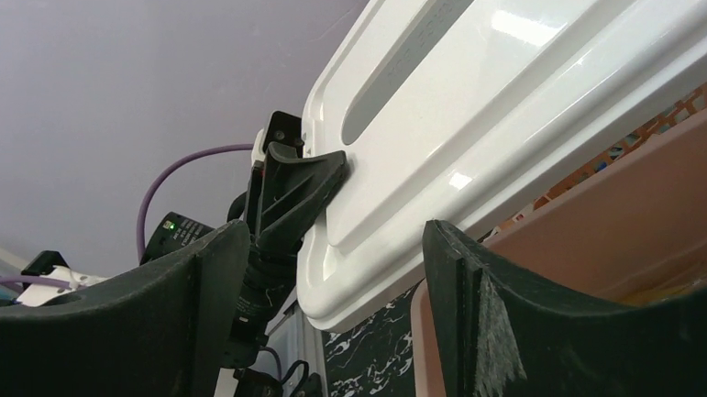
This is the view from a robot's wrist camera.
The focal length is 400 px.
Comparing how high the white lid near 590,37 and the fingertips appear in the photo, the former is higher.
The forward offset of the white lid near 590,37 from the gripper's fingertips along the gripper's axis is 3.0 cm.
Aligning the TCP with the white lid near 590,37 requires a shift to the right.
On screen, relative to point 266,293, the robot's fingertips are higher.
